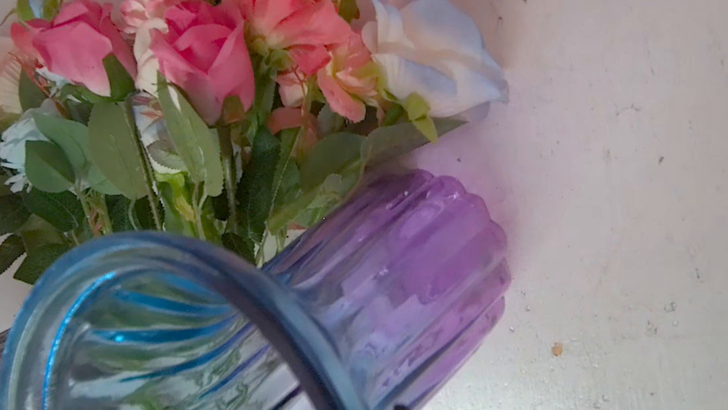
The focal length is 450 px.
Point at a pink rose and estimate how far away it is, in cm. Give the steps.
Position in the image: (201, 51)
Edges: (182, 3), (224, 102)
Span in the image = √((224 - 182)² + (102 - 3)²) = 108 px
True span ≈ 5.0 cm
Distance = focal length × true span / span in the image = 450 × 5.0 / 108 = 20.8 cm
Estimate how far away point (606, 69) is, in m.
0.249
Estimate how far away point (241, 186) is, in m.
0.275
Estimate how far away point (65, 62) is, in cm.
27.1
